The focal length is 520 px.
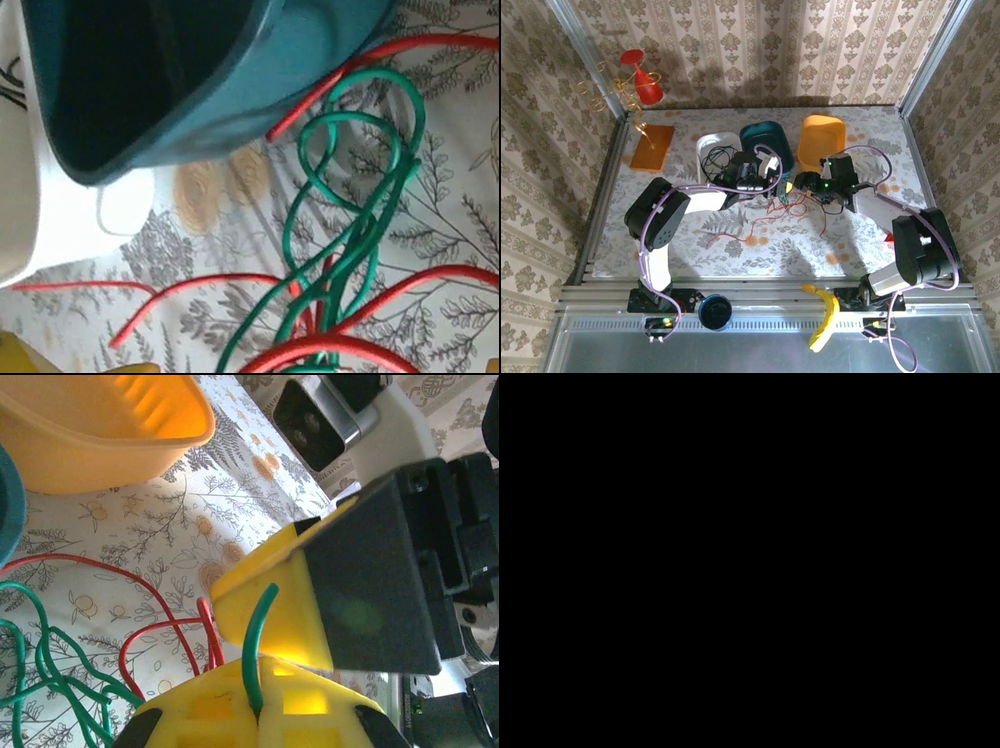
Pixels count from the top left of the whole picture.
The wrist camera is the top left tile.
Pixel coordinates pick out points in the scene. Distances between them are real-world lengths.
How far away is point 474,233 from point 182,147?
0.326ft

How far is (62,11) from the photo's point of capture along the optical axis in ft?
0.821

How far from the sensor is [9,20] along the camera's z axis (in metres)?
0.409

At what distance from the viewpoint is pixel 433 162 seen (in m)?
0.160

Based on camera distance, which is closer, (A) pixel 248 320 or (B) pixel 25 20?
(A) pixel 248 320

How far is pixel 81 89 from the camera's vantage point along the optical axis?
0.241 metres

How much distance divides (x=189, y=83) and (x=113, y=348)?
0.191 metres

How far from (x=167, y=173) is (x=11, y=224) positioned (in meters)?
0.148

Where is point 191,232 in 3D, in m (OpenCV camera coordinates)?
(-0.028, 0.023, 0.271)

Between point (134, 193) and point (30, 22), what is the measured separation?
93 millimetres

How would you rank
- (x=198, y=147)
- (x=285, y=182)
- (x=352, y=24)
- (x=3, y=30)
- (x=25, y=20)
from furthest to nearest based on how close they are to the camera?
(x=3, y=30), (x=25, y=20), (x=285, y=182), (x=198, y=147), (x=352, y=24)

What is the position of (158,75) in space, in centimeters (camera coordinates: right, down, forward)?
(-4.3, -5.4, 26.2)

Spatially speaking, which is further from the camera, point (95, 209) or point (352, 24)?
point (95, 209)

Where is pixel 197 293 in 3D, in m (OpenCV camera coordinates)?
(-0.026, 0.054, 0.270)

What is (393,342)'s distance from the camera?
0.577ft

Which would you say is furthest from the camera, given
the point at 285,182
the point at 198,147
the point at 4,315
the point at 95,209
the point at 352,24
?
the point at 4,315

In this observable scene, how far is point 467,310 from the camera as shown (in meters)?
0.153

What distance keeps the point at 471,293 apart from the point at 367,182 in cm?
5.2

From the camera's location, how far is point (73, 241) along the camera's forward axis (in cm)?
26.8

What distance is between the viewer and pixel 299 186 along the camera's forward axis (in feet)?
0.684

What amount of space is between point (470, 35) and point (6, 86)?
347mm

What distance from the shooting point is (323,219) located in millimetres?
199

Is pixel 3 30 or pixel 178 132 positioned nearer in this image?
pixel 178 132
